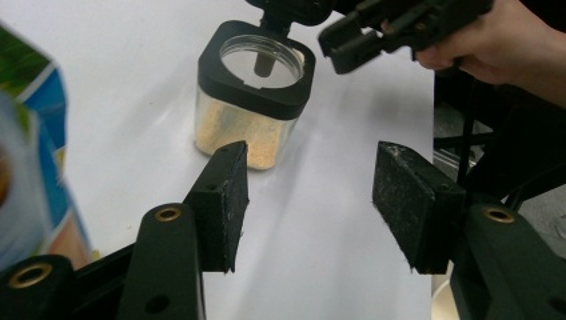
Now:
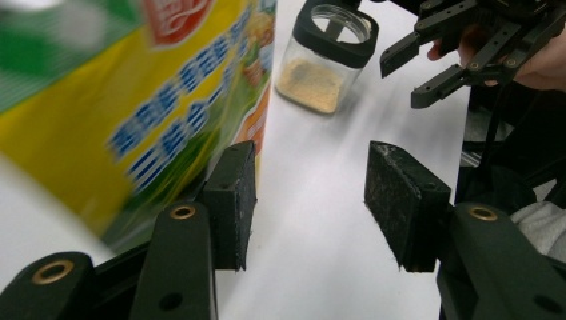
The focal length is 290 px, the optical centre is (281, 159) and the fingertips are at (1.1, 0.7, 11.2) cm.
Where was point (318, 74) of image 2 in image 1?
[243, 127]
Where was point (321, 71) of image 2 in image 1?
[245, 124]
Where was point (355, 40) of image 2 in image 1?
[286, 81]
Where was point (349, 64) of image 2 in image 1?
[278, 117]
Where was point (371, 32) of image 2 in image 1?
[305, 67]
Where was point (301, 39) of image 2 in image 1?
[209, 90]
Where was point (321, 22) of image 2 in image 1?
[241, 57]
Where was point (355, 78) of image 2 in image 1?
[291, 128]
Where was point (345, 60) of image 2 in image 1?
[272, 112]
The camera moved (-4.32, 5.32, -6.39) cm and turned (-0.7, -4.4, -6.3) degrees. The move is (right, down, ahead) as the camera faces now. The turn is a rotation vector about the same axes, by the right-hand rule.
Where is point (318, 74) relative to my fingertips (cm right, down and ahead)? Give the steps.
Match in image 1: (243, 127)
Lens distortion: small
With the camera's turn undone = (243, 127) rotated by (0.7, 4.4, 6.3) degrees = (269, 121)
Parallax in x = 269 - 318 = -49 px
Pixels from centre = 269 - 281 = -12 px
Depth = (focal length · move right - pixels from centre · move ahead) / parallax = (290 · (-4.32) - (-12) · (-6.39)) / (-49) = (-1252.8 - 76.68) / (-49) = -1329.48 / (-49) = 27.1 cm
Right of the camera = (x - centre x) · depth / focal length = (318 - 281) · 27.1 / 290 = 3.5 cm
Down from the camera = (y - centre y) · depth / focal length = (74 - 159) · 27.1 / 290 = -7.9 cm
From the fingertips = (right, down, depth) - fingertips = (3.5, -7.9, 27.1) - (1.1, 0.7, 11.2) = (2.4, -8.6, 15.9) cm
Between the fingers? no
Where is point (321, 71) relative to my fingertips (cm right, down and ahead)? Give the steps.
Match in image 1: (245, 124)
Lens distortion: small
With the camera's turn undone = (245, 124) rotated by (0.7, 4.4, 6.3) degrees = (272, 118)
Parallax in x = 272 - 321 = -49 px
Pixels from centre = 272 - 281 = -9 px
Depth = (focal length · move right - pixels from centre · move ahead) / parallax = (290 · (-4.32) - (-9) · (-6.39)) / (-49) = (-1252.8 - 57.51) / (-49) = -1310.31 / (-49) = 26.7 cm
Right of the camera = (x - centre x) · depth / focal length = (321 - 281) · 26.7 / 290 = 3.7 cm
Down from the camera = (y - centre y) · depth / focal length = (71 - 159) · 26.7 / 290 = -8.1 cm
From the fingertips = (right, down, depth) - fingertips = (3.7, -8.1, 26.7) - (1.1, 0.7, 11.2) = (2.6, -8.8, 15.5) cm
Between the fingers? no
